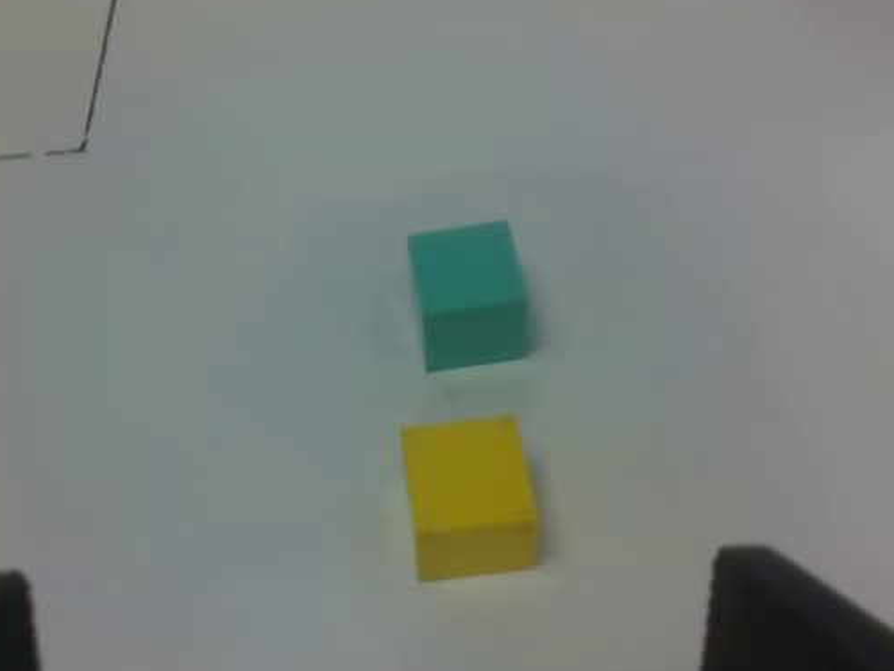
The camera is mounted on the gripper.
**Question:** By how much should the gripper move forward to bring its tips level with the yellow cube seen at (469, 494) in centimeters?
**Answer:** 19.3 centimetres

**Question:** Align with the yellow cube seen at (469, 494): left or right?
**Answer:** right

